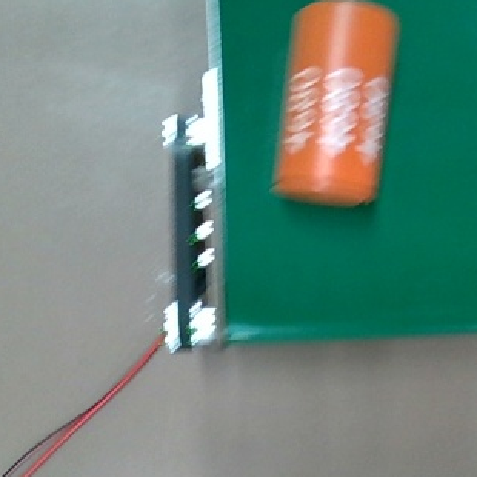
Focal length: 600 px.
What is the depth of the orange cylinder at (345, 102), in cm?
28.3
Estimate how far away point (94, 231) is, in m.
0.355
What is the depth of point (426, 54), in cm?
29.0
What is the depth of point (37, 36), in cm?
34.4
